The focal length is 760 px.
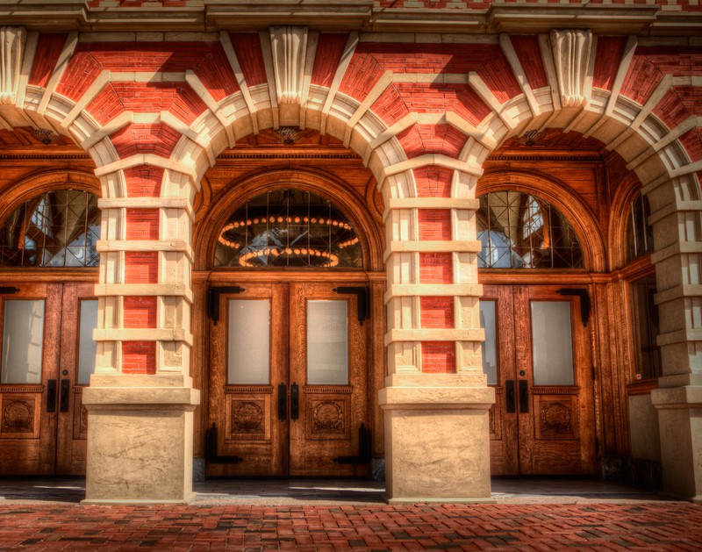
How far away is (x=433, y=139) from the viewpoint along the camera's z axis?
27.9ft

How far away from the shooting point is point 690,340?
831 cm

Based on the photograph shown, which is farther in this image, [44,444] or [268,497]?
[44,444]

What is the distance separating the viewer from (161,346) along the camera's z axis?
7.99 meters

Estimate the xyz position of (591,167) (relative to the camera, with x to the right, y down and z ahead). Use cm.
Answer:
(356, -161, 1117)

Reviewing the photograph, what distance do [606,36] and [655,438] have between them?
503 cm

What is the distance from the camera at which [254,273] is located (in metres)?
10.7

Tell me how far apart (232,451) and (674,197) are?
6513mm

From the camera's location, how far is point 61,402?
1043 centimetres

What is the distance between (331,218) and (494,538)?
594cm

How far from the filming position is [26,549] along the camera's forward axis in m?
5.65

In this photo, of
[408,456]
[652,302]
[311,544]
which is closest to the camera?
[311,544]

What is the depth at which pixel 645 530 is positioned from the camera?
6.45 meters

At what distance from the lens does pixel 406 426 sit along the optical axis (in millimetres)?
7961

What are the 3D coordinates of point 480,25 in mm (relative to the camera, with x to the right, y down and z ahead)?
(1477, -2854, 8625)

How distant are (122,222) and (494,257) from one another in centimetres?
543

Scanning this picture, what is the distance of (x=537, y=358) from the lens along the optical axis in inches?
428

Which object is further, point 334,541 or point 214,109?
point 214,109

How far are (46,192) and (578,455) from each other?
848 cm

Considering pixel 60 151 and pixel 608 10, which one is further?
pixel 60 151

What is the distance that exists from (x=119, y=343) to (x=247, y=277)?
2983 millimetres

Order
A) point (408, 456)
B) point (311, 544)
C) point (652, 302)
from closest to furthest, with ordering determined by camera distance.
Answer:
point (311, 544)
point (408, 456)
point (652, 302)

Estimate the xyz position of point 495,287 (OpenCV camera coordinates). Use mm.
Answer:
(2089, 165, 10938)
